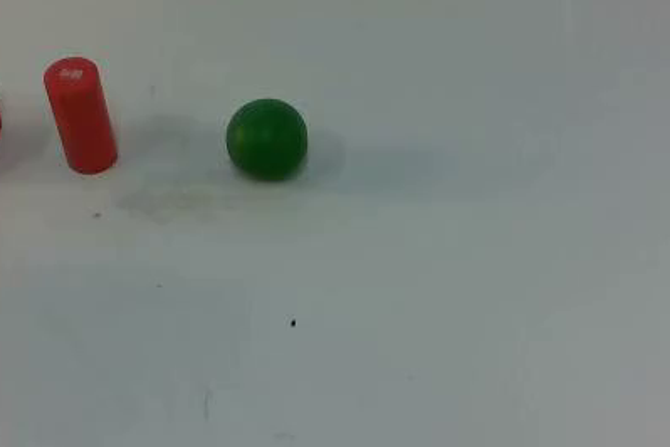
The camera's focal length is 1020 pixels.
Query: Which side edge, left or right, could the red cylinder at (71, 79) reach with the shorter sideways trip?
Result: Left
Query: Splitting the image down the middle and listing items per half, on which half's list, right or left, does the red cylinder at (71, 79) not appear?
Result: Right
